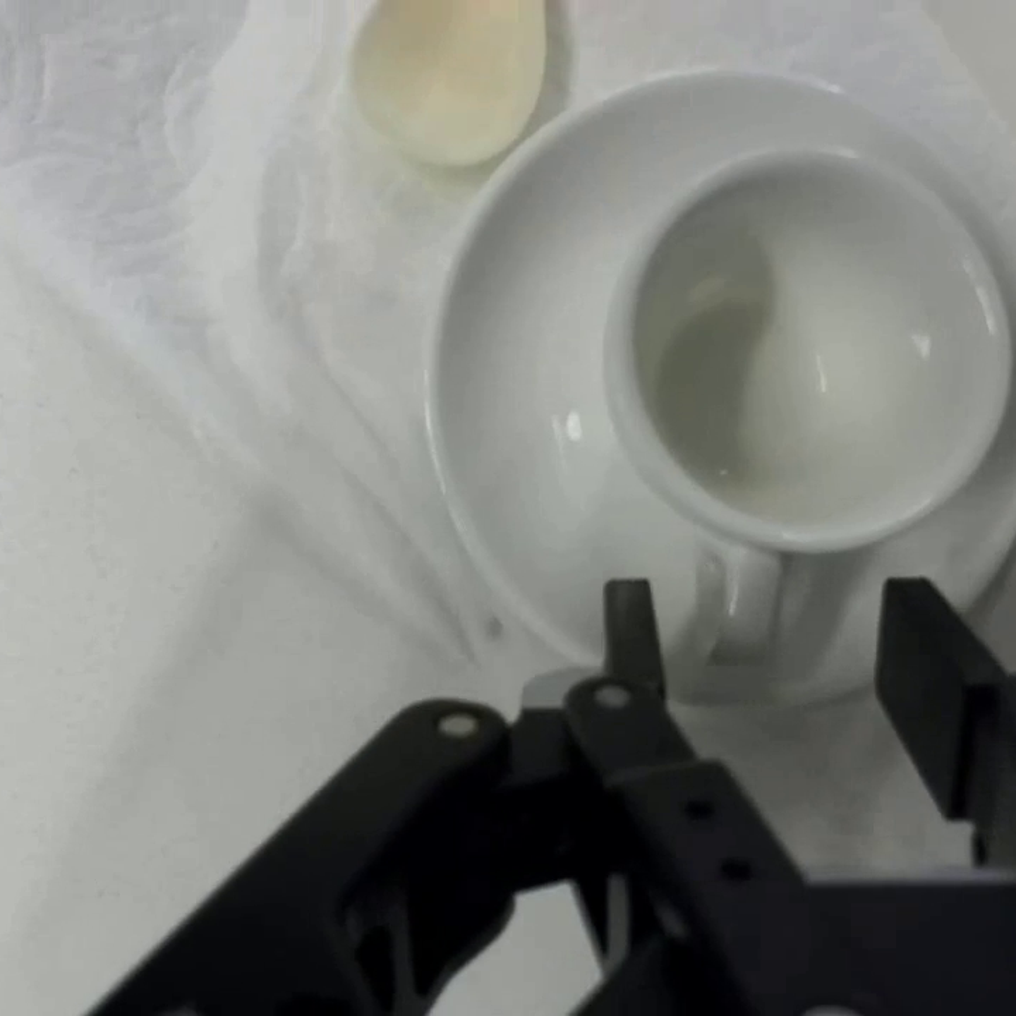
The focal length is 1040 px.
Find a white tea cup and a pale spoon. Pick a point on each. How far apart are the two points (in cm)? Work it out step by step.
White tea cup: pixel (827, 381), depth ~ 20.3 cm
Pale spoon: pixel (452, 76), depth ~ 19.9 cm
Gap in the image plane ~ 9.3 cm
Depth gap = 20.3 - 19.9 = 0.4 cm
Distance = sqrt(gap in the image plane**2 + depth gap**2) = sqrt(9.3**2 + 0.4**2) = 9.3 cm
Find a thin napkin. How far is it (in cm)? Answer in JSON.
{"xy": [102, 185], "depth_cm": 19.5}
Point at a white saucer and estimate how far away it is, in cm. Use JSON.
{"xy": [524, 411], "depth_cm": 19.3}
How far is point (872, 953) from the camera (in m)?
0.09
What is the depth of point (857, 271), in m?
0.18
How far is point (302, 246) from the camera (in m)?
0.20
